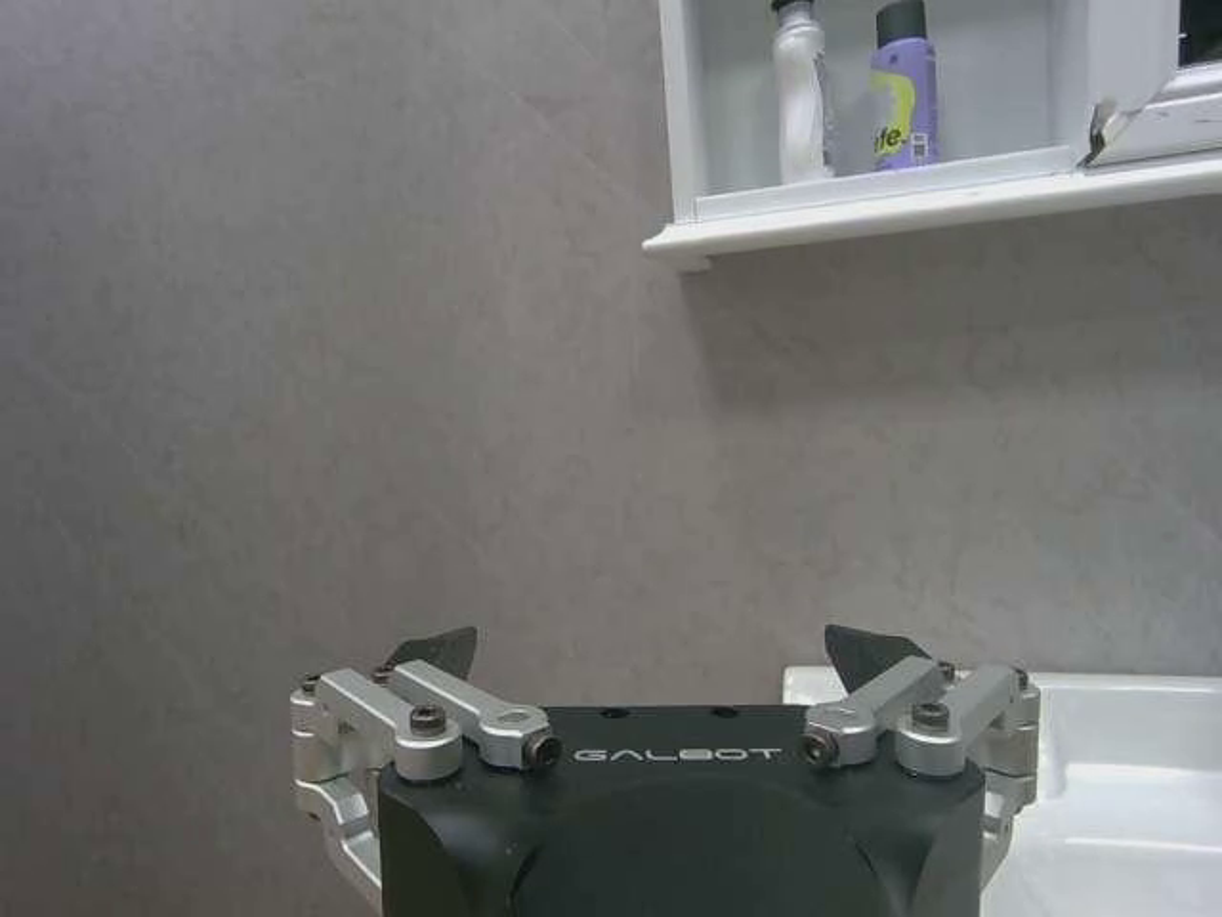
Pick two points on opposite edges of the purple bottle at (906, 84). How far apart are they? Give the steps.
Actual size: about 4.3 cm
Endpoints: (871, 86), (934, 83)
Apparent size = sqrt((934 - 871)^2 + (86 - 83)^2) = 63 px
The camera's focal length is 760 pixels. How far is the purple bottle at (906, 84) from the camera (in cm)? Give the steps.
Distance from the camera = focal length * actual size / apparent size = 760 * 4.3 / 63 = 51.9 cm
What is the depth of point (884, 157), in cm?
54.7
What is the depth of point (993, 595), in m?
0.64
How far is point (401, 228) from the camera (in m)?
0.75
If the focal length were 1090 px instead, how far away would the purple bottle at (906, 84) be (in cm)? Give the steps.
Distance from the camera = focal length * actual size / apparent size = 1090 * 4.3 / 63 = 74.4 cm
